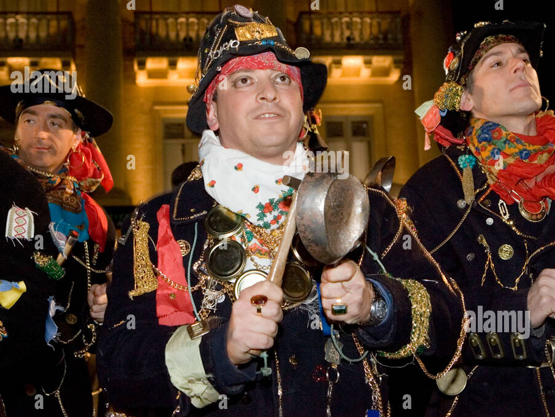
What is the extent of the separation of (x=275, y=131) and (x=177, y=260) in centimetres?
64

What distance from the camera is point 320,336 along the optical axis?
3201 millimetres

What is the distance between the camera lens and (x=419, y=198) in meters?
4.10

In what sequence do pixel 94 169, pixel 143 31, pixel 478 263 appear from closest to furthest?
pixel 478 263 < pixel 94 169 < pixel 143 31

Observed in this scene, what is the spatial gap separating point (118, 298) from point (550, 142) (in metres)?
2.29

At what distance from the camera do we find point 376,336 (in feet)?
9.51

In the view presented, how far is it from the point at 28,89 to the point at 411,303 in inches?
163

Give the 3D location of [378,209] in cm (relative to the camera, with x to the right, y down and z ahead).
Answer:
(40, 0, 341)

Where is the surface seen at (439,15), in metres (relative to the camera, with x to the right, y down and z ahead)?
(4.04, -4.81, 21.16)

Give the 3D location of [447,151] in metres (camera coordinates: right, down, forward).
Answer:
(0.88, -0.29, 4.37)

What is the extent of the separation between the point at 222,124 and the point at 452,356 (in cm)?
132

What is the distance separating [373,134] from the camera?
70.6 ft

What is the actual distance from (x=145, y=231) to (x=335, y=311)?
3.17ft

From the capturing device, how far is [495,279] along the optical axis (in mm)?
3848

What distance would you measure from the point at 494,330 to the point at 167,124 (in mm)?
18319

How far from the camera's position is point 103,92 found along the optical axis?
785 inches

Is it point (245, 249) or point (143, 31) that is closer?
point (245, 249)

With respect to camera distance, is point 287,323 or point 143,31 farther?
point 143,31

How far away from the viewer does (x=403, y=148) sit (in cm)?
2107

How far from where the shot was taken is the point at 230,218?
3323 millimetres

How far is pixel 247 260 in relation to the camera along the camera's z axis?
10.8ft

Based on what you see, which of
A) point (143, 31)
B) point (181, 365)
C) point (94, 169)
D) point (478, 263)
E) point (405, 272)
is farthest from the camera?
point (143, 31)
